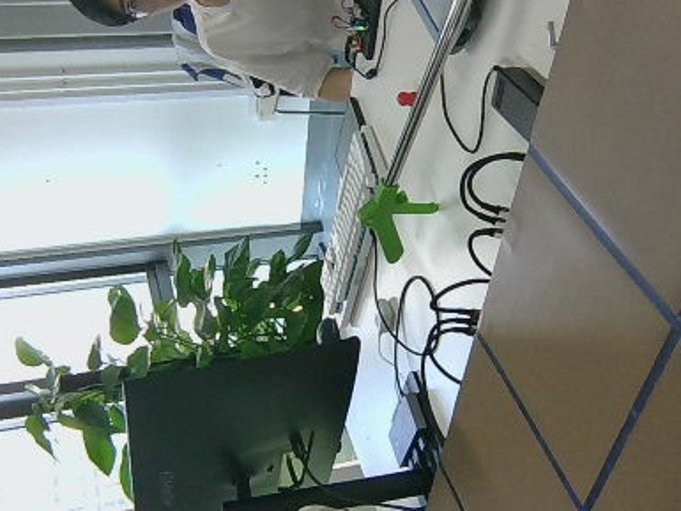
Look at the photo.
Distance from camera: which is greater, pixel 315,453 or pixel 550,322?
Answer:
Farther: pixel 315,453
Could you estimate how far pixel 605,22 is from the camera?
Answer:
Estimated at 62.4 centimetres.
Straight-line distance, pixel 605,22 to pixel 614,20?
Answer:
Close to 1.2 centimetres.
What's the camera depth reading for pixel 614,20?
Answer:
It's 61.2 centimetres away.
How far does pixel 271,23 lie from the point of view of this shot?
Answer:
About 162.1 centimetres from the camera.
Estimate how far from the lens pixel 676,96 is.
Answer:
That's 55.9 centimetres.
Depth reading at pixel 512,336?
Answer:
Close to 83.1 centimetres.
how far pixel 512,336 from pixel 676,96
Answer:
The distance is about 33.8 centimetres.
